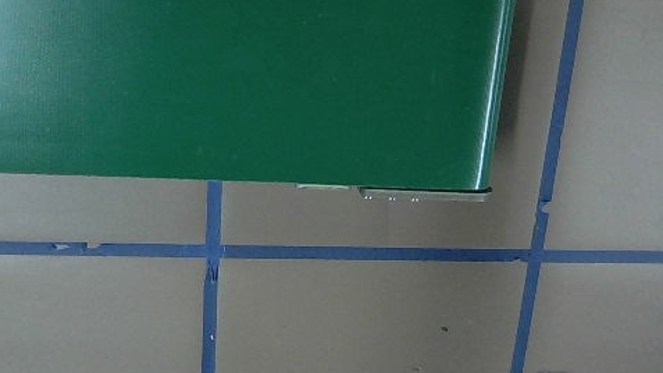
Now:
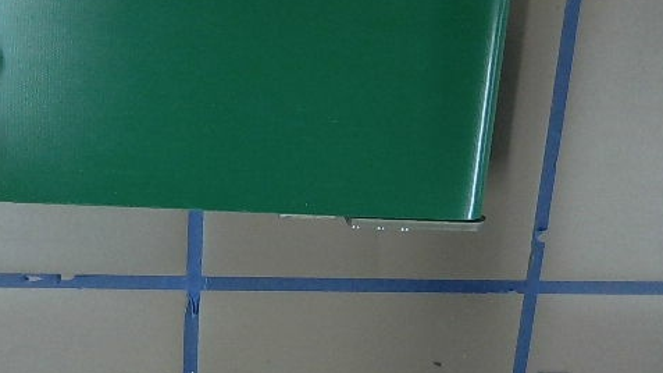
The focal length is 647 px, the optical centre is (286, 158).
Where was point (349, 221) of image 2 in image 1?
[362, 192]
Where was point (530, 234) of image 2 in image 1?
[534, 205]
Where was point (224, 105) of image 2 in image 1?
[244, 80]
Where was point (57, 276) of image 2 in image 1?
[83, 244]
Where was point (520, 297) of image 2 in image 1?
[524, 265]
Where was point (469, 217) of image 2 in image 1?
[476, 188]
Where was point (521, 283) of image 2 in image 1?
[526, 252]
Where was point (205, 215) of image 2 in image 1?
[223, 184]
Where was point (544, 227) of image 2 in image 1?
[548, 199]
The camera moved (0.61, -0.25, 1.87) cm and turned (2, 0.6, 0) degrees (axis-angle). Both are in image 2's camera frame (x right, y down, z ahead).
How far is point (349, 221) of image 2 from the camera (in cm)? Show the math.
Match in image 1: (362, 192)
Lens distortion: small
Without the rotation = (362, 192) rotated by (-2, -0.6, 0) degrees = (355, 215)
Shift in x = 355 − 349 = 6 px, too small to triangulate
Estimated depth ≈ 36.2 cm
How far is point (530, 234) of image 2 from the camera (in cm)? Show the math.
Match in image 1: (534, 205)
Lens distortion: small
Without the rotation = (534, 205) rotated by (-2, -0.6, 0) degrees = (527, 228)
Shift in y = 228 − 234 = -6 px, too small to triangulate
Estimated depth ≈ 45.0 cm
